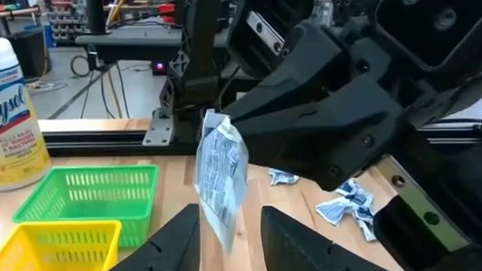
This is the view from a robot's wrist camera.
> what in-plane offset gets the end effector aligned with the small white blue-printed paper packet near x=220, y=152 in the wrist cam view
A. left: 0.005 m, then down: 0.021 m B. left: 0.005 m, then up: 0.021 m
B
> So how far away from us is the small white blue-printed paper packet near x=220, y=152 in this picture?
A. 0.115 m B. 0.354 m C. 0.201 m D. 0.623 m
A
